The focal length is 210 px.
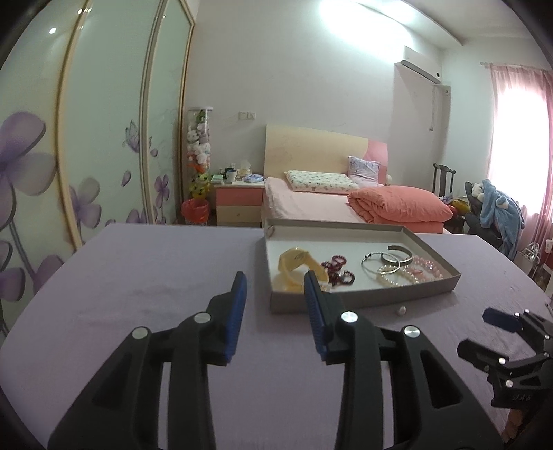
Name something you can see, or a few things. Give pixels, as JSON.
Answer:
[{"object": "yellow bangle", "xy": [297, 268]}]

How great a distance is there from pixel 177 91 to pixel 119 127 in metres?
1.054

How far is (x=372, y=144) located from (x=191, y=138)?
1.962 metres

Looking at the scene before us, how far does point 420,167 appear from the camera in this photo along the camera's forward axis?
2430 mm

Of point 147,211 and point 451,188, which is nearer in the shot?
point 147,211

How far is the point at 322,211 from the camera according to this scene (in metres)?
1.451

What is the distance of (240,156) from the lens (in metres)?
2.112

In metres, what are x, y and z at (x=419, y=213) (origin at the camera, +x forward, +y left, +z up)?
(1.165, -0.939, 0.081)

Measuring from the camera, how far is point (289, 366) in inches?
6.68

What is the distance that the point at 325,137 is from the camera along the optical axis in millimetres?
2085

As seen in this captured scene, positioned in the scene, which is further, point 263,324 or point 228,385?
point 263,324

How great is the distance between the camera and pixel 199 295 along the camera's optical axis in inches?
9.76

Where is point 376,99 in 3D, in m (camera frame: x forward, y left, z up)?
(2.006, -1.209, 1.514)

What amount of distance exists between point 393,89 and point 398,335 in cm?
295.2

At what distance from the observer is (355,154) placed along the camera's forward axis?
2185 millimetres

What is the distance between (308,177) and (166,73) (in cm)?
159.2

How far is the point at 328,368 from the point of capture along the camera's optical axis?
0.549ft

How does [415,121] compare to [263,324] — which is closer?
[263,324]
